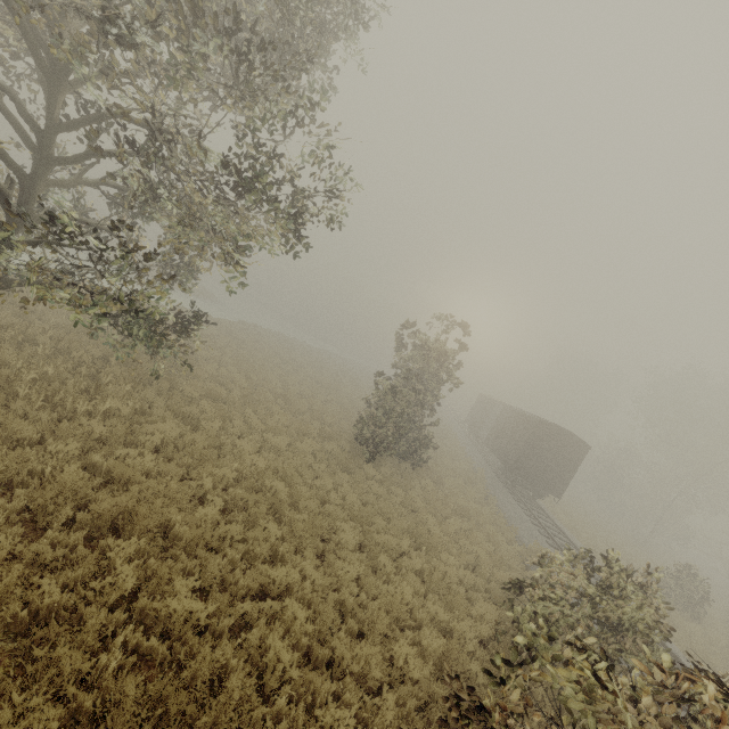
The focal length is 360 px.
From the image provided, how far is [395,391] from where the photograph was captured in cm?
1498

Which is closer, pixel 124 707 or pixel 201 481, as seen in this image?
pixel 124 707

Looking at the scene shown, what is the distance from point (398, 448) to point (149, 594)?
13737mm

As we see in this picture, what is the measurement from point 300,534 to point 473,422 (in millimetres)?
31482

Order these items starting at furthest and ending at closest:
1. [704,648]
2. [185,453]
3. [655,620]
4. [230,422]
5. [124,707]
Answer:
[704,648] → [230,422] → [185,453] → [655,620] → [124,707]

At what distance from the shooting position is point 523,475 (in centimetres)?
2230

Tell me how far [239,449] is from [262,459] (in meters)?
0.95

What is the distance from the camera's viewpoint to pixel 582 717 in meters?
4.62

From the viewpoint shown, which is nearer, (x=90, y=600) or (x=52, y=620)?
(x=52, y=620)

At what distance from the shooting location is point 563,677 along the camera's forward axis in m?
4.86

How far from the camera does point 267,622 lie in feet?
20.0

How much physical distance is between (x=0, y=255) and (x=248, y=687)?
25.6ft

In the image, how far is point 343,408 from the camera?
22.6m

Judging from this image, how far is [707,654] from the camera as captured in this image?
14.0 m

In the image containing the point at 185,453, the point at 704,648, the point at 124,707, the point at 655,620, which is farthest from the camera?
the point at 704,648

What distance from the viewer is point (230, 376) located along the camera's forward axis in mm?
17266

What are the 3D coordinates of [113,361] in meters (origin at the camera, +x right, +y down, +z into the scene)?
(-8.07, -0.09, 11.72)

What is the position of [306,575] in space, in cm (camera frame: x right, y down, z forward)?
(-113, 414, 714)

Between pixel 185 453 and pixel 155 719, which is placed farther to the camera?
pixel 185 453

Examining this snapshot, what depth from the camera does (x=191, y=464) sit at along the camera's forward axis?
897 cm

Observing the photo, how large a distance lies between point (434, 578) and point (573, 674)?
4662 millimetres

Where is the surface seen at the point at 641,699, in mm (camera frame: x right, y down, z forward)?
(3157, 3818, 4148)

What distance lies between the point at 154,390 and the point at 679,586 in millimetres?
24413
